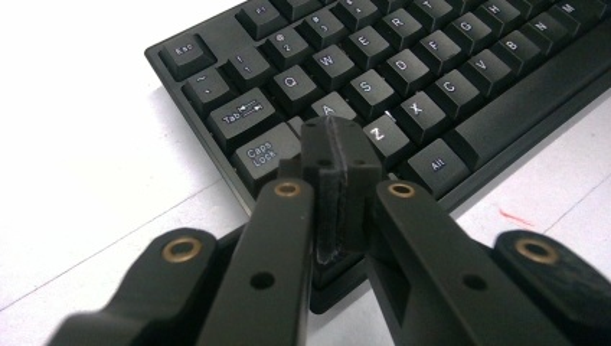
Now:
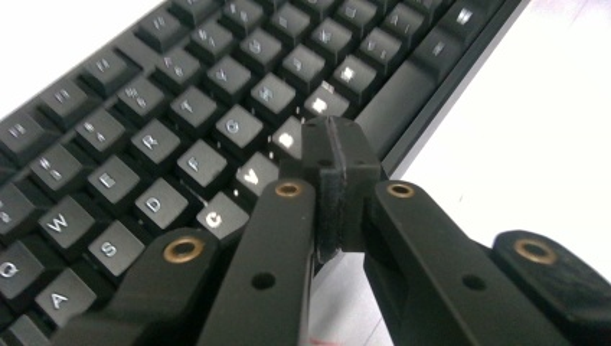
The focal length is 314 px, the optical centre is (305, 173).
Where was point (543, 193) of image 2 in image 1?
out of view
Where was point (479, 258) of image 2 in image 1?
on the gripper
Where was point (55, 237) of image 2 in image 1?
[324, 68]
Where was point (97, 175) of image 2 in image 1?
[355, 35]
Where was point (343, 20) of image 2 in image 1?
out of view
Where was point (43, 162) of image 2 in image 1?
[314, 17]
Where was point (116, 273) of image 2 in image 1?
[371, 103]
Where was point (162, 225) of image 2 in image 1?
[408, 80]
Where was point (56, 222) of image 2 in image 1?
[325, 59]
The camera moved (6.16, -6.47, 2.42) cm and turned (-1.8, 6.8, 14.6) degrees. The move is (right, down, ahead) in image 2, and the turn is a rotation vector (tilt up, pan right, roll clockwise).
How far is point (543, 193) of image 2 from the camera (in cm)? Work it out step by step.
Match in image 1: out of view, so can't triangulate
Estimated depth ≈ 12.8 cm
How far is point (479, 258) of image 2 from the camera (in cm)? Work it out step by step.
Match in image 1: it moves with the camera, so can't triangulate
Estimated depth ≈ 5.6 cm
